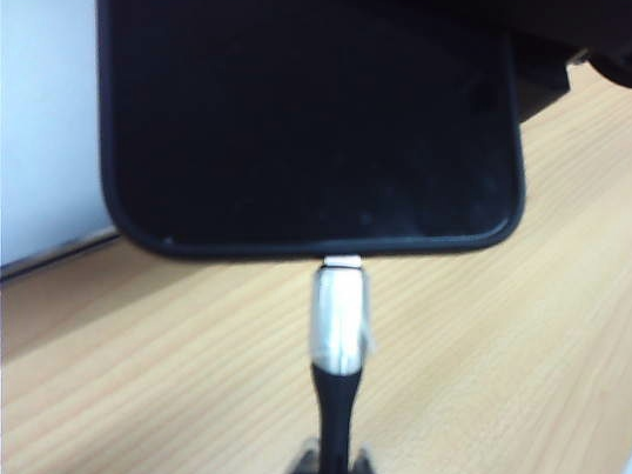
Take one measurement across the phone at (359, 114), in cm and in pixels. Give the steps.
Real size ≈ 7.6 cm
Opposite edges: (100, 114), (516, 114)
Apparent size = 516 - 100 = 416 px
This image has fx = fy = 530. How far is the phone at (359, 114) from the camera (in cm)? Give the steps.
Depth = focal length * real size / apparent size = 530 * 7.6 / 416 = 9.7 cm
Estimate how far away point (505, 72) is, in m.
0.110
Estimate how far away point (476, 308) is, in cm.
25.4
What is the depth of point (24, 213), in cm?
14.4
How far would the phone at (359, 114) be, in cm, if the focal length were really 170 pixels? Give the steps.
Depth = focal length * real size / apparent size = 170 * 7.6 / 416 = 3.1 cm
